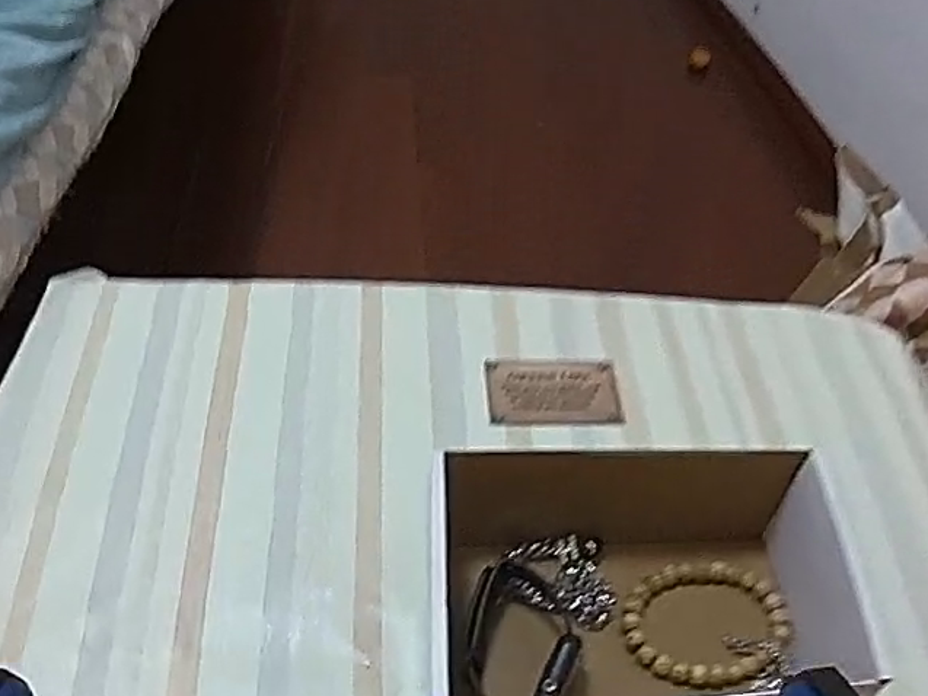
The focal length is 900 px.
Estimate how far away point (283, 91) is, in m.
1.645
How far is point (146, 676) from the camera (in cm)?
38.6
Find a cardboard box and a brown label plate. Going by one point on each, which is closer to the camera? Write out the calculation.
Cardboard box: at (761, 513), depth ~ 41.9 cm
Brown label plate: at (526, 388), depth ~ 50.7 cm
Comparison: 41.9 < 50.7
Answer: cardboard box
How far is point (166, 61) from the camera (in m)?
1.741
